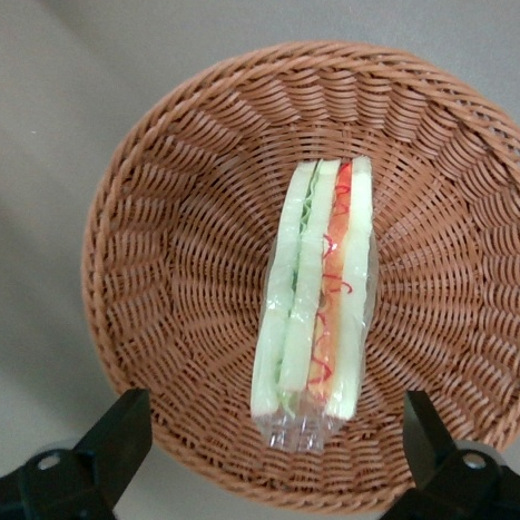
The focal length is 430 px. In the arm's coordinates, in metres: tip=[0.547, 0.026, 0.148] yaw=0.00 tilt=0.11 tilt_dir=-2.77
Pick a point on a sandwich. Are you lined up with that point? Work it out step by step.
Sandwich: pixel (316, 285)
Spot straight below the gripper: (290, 364)
Error right in the image: about 0.009 m
Error up in the image: about 0.029 m
Image right, in the arm's axes = (cos(yaw), sin(yaw)) = (cos(0.00), sin(0.00)) = (1.000, 0.000)
Image up, in the arm's axes = (-sin(yaw), cos(yaw)) = (0.000, 1.000)
Move = error right * image right + error up * image up = 0.009 * (1.000, 0.000) + 0.029 * (0.000, 1.000) = (0.009, 0.029) m
Goal = tip + move = (0.547, 0.026) + (0.009, 0.029) = (0.556, 0.055) m
Distance to move = sqrt(0.009^2 + 0.029^2) = 0.030 m
Lined up (within 0.02 m)? 0.030 >= 0.02, so no
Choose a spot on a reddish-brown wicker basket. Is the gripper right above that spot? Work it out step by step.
Reddish-brown wicker basket: pixel (176, 231)
Spot straight below the gripper: (290, 364)
Error right in the image: about -0.096 m
Error up in the image: about 0.043 m
Image right, in the arm's axes = (cos(yaw), sin(yaw)) = (cos(0.00), sin(0.00)) = (1.000, 0.000)
Image up, in the arm's axes = (-sin(yaw), cos(yaw)) = (0.000, 1.000)
Move = error right * image right + error up * image up = -0.096 * (1.000, 0.000) + 0.043 * (0.000, 1.000) = (-0.096, 0.043) m
Goal = tip + move = (0.547, 0.026) + (-0.096, 0.043) = (0.451, 0.069) m
Distance to move = sqrt((-0.096)^2 + 0.043^2) = 0.105 m
Lined up (within 0.02 m)? 0.105 >= 0.02, so no
